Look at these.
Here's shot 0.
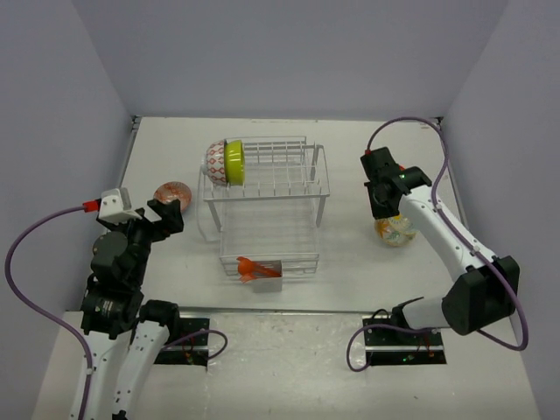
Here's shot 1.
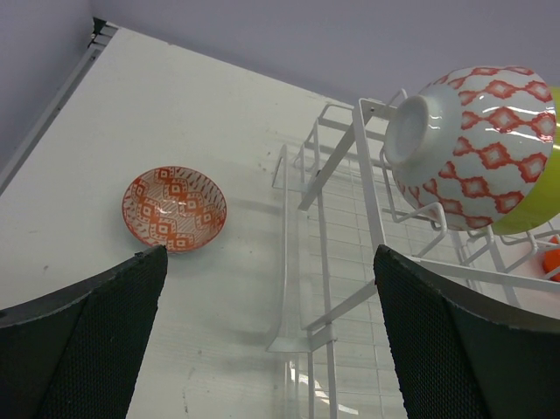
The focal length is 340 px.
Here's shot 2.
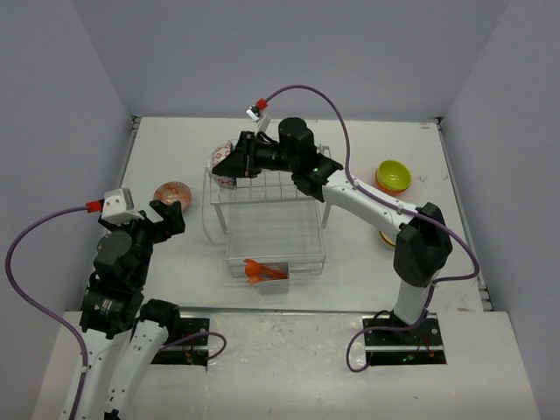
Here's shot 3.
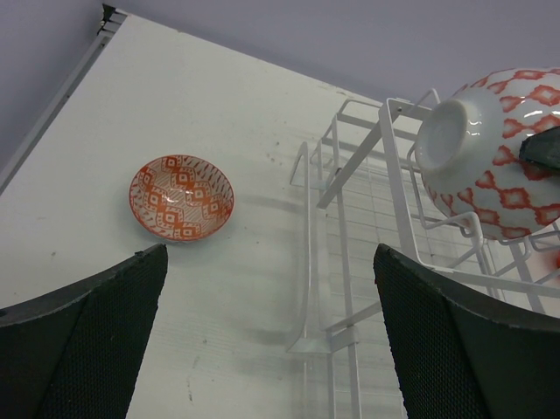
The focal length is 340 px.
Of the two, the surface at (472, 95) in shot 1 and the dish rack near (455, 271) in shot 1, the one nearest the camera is the surface at (472, 95) in shot 1.
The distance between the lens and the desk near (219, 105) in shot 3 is 562 mm.
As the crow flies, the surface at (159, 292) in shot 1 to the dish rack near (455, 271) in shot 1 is 194 mm.
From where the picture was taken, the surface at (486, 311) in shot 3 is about 77 mm away.
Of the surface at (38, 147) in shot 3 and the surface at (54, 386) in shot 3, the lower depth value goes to the surface at (54, 386) in shot 3.
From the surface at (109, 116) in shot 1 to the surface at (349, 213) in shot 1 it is 395 mm.
